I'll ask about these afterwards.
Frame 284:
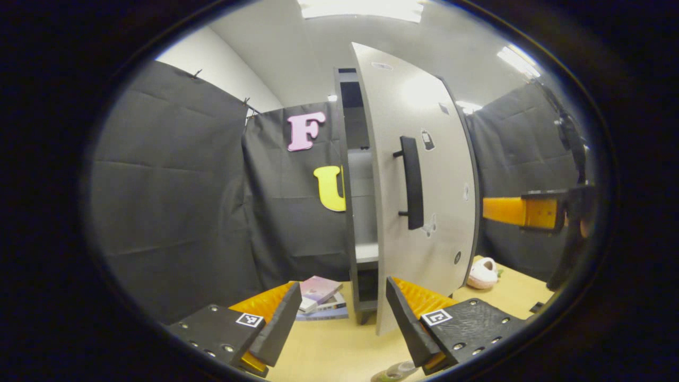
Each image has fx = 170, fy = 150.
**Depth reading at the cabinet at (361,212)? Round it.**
68 cm

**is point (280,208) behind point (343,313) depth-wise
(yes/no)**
Yes

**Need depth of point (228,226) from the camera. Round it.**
82 cm

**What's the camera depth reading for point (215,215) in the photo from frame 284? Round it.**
75 cm

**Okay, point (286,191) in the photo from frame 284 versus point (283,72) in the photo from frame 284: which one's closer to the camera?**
Point (286,191) in the photo from frame 284

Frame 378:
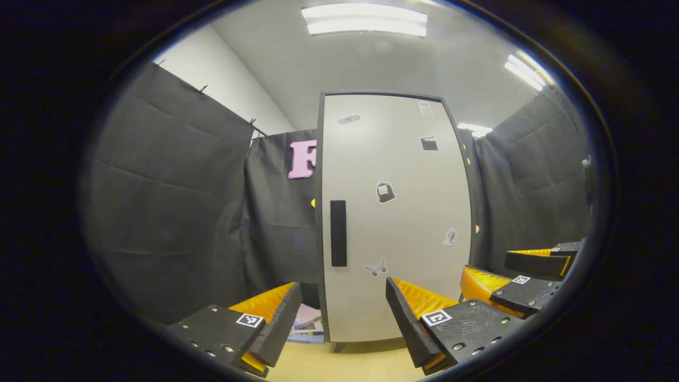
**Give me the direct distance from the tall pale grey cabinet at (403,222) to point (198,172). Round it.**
102 cm

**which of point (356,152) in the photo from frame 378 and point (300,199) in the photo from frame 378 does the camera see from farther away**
Point (300,199) in the photo from frame 378

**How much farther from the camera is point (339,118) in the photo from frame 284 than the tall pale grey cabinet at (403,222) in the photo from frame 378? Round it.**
5 cm

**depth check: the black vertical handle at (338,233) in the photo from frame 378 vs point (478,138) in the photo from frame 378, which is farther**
Point (478,138) in the photo from frame 378

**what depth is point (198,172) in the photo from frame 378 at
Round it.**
71 cm

